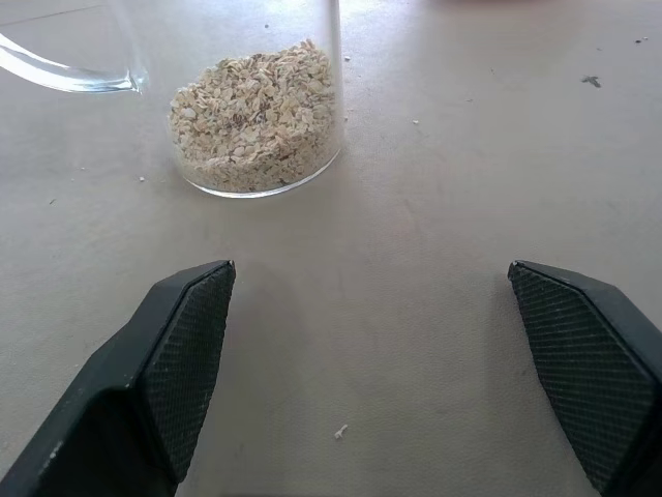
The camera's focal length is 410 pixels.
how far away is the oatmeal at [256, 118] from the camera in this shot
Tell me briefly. 122 mm.
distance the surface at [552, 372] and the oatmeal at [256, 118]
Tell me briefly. approx 101 mm
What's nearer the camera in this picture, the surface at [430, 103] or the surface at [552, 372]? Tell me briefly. The surface at [552, 372], it seems.
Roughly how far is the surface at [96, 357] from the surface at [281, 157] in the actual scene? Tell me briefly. Around 81 mm.
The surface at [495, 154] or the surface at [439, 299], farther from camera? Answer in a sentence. The farther one is the surface at [495, 154].
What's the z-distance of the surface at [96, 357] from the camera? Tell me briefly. Around 61 mm.
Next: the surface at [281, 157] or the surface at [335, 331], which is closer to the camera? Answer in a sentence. That's the surface at [335, 331].
